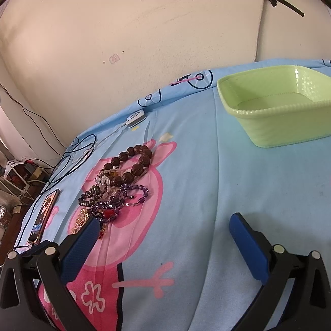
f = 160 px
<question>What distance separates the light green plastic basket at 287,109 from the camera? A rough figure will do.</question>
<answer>9 cm</answer>
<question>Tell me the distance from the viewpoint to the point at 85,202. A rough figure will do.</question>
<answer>24 cm</answer>
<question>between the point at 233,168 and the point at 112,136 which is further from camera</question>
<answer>the point at 112,136</answer>
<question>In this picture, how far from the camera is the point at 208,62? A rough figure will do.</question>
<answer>34 cm</answer>
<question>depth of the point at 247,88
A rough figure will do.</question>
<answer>22 cm</answer>
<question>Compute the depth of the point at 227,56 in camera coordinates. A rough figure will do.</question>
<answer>32 cm</answer>
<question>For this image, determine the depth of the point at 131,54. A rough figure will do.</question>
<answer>37 cm</answer>
